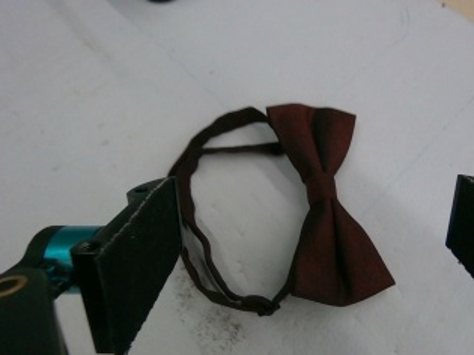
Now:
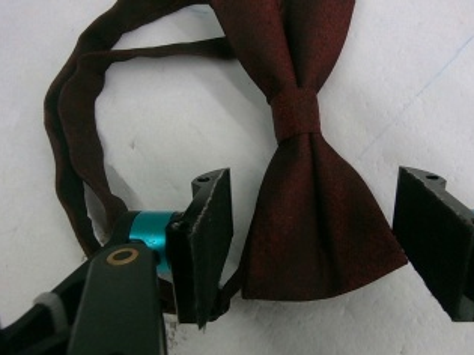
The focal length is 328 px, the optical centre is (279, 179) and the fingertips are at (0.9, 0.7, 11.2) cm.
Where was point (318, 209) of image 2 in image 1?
[337, 244]
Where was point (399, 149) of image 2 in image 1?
[386, 213]
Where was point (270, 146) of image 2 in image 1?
[303, 209]
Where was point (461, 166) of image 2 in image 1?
[426, 225]
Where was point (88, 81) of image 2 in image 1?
[190, 164]
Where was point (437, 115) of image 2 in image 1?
[408, 192]
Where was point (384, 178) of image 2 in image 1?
[377, 230]
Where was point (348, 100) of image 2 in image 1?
[353, 182]
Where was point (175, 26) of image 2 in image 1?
[243, 134]
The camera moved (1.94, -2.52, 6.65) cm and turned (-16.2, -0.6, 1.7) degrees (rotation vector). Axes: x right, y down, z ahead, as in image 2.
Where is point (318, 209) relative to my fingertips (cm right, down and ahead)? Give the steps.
In image 1: (337, 244)
Lens distortion: small
With the camera's turn undone = (337, 244) rotated by (16.2, 0.6, -1.7) degrees = (340, 149)
Parallax in y = 149 - 209 = -60 px
Pixels from centre = 149 - 179 = -30 px
Depth = (focal length * move down - pixels from centre * move ahead) / parallax = (328 * (-2.52) - (-30) * 6.65) / (-60) = (-826.56 - (-199.5)) / (-60) = -627.06 / (-60) = 10.5 cm
Right of the camera = (x - centre x) * depth / focal length = (318 - 279) * 10.5 / 328 = 1.2 cm
Down from the camera = (y - centre y) * depth / focal length = (209 - 179) * 10.5 / 328 = 1.0 cm
From the fingertips = (right, down, depth) - fingertips = (1.2, 1.0, 10.5) - (0.9, 0.7, 11.2) = (0.3, 0.3, -0.7) cm
Would closing now pinch that exact spot? yes
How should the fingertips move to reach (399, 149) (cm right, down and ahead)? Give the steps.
In image 1: (386, 213)
Lens distortion: small
With the camera's turn undone = (386, 213) rotated by (16.2, 0.6, -1.7) degrees = (391, 116)
Parallax in y = 116 - 149 = -33 px
Pixels from centre = 116 - 179 = -63 px
Depth = (focal length * move down - pixels from centre * move ahead) / parallax = (328 * (-2.52) - (-63) * 6.65) / (-33) = (-826.56 - (-418.95)) / (-33) = -407.61 / (-33) = 12.4 cm
Right of the camera = (x - centre x) * depth / focal length = (399 - 279) * 12.4 / 328 = 4.5 cm
Down from the camera = (y - centre y) * depth / focal length = (149 - 179) * 12.4 / 328 = -1.1 cm
From the fingertips = (right, down, depth) - fingertips = (4.5, -1.1, 12.4) - (0.9, 0.7, 11.2) = (3.6, -1.8, 1.2) cm
Would closing now pinch that exact spot? no
